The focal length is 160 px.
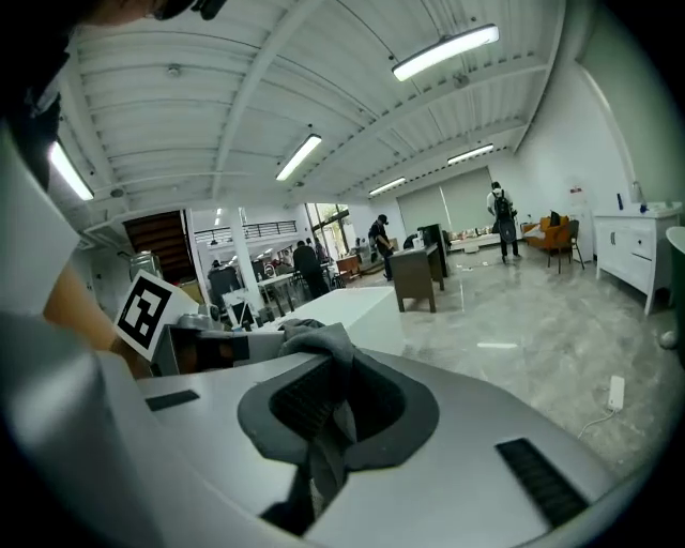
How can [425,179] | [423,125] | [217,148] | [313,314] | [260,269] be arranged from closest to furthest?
[313,314], [217,148], [423,125], [260,269], [425,179]

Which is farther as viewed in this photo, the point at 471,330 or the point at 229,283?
the point at 229,283

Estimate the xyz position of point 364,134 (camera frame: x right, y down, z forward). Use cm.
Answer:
(36.3, -225.1, 225.9)

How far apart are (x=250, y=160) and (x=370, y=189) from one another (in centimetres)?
347.2

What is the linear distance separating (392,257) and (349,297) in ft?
2.838

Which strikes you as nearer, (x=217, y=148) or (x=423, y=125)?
(x=217, y=148)

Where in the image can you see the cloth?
[320, 346]

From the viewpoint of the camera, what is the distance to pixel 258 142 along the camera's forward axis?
1950 mm

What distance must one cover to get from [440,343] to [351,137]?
10.752 feet

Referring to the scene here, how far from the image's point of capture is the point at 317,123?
6.276 ft

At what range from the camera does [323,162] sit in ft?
9.825

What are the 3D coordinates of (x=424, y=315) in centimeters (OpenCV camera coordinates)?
(96.3, 56.0, 175.5)

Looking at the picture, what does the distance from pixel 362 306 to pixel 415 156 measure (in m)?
4.174

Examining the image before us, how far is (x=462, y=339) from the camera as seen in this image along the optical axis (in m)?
1.119

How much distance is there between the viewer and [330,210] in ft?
16.279

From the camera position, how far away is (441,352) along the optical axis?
108.0 centimetres

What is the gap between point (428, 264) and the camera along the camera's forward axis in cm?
165.6

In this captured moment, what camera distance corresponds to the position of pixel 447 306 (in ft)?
5.733
